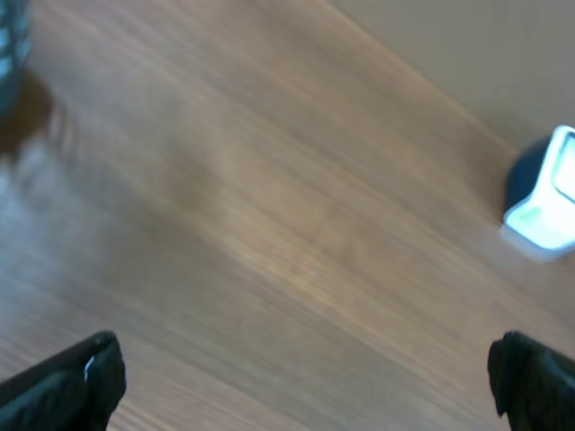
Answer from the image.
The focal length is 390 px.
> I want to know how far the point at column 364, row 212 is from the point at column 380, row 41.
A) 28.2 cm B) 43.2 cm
A
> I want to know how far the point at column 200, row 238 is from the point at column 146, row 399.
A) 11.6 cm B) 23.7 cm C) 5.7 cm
A
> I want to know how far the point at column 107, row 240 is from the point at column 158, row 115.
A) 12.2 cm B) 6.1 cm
A
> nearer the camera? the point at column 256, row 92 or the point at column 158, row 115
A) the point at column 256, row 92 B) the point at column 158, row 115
B
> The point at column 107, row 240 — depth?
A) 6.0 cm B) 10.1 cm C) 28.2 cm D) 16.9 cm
C
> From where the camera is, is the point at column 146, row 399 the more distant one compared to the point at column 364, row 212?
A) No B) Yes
A
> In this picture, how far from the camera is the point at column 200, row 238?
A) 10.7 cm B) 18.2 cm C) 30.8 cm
C
